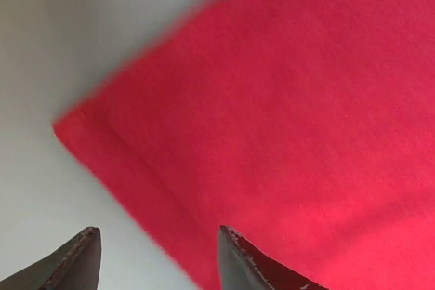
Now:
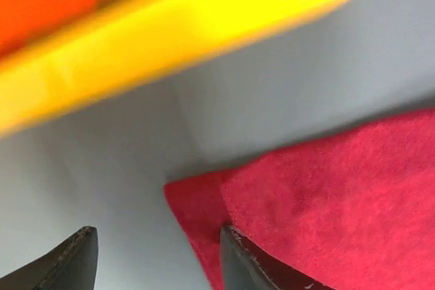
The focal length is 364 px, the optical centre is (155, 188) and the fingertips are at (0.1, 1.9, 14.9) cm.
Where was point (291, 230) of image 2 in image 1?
[178, 148]
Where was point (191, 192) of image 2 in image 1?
[79, 126]
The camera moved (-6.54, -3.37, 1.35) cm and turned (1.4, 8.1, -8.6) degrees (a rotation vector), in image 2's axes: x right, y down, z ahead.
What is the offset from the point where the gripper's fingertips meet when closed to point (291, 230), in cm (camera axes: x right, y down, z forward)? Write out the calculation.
Same point in image 1: (178, 148)
Lens distortion: small
Without the rotation = (178, 148) rotated by (-1.4, -8.1, 8.6) degrees = (132, 157)
Disparity in x = 132 - 291 = -159 px
Pixels from centre = 132 - 155 = -23 px
Depth = (focal length * move right - pixels from centre * move ahead) / disparity = (364 * (-6.54) - (-23) * 1.35) / (-159) = (-2380.56 - (-31.05)) / (-159) = -2349.51 / (-159) = 14.8 cm
Right of the camera = (x - centre x) * depth / focal length = (291 - 155) * 14.8 / 364 = 5.5 cm
Down from the camera = (y - centre y) * depth / focal length = (230 - 188) * 14.8 / 364 = 1.7 cm
Offset = (right, down, depth) - fingertips = (5.5, 1.7, 14.8) - (0.1, 1.9, 14.9) = (5.4, -0.2, -0.1) cm
Between the fingers? no
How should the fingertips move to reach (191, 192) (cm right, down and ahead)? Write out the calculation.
Same point in image 1: (79, 126)
Lens distortion: small
Without the rotation = (79, 126) rotated by (-1.4, -8.1, 8.6) degrees = (34, 118)
Disparity in x = 34 - 191 = -157 px
Pixels from centre = 34 - 155 = -121 px
Depth = (focal length * move right - pixels from centre * move ahead) / disparity = (364 * (-6.54) - (-121) * 1.35) / (-157) = (-2380.56 - (-163.35)) / (-157) = -2217.21 / (-157) = 14.1 cm
Right of the camera = (x - centre x) * depth / focal length = (191 - 155) * 14.1 / 364 = 1.4 cm
Down from the camera = (y - centre y) * depth / focal length = (192 - 188) * 14.1 / 364 = 0.2 cm
Offset = (right, down, depth) - fingertips = (1.4, 0.2, 14.1) - (0.1, 1.9, 14.9) = (1.3, -1.7, -0.8) cm
Between the fingers? maybe
